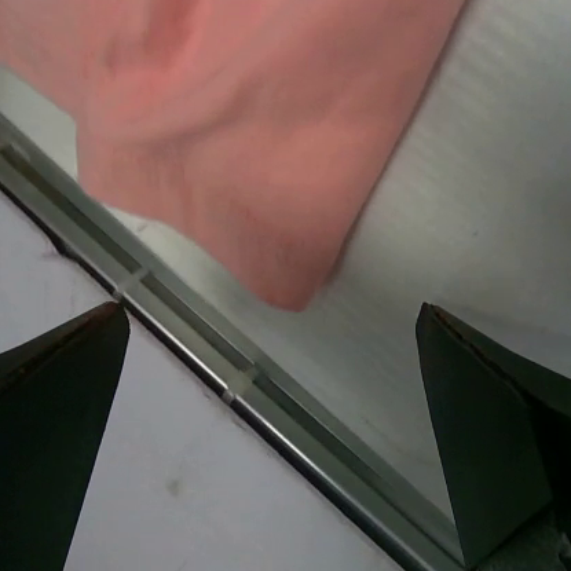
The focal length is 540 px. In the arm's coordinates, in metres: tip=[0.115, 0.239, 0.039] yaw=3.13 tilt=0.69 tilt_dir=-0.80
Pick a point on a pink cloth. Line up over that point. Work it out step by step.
Pink cloth: at (237, 61)
Where the gripper would land: (304, 288)
Offset right in the picture ≈ -0.017 m
Offset up in the picture ≈ 0.065 m
Picture right, in the arm's axes = (cos(yaw), sin(yaw)) = (cos(3.13), sin(3.13)) = (-1.000, 0.012)
Picture up, in the arm's axes = (-sin(yaw), cos(yaw)) = (-0.012, -1.000)
Move = offset right × picture right + offset up × picture up = -0.017 × (-1.000, 0.012) + 0.065 × (-0.012, -1.000) = (0.016, -0.065) m
Target = tip + move = (0.115, 0.239) + (0.016, -0.065) = (0.131, 0.174) m
Distance to move = √(0.016² + (-0.065)²) = 0.067 m
Already lined up (within 0.02 m)? 0.067 ≥ 0.02, so no
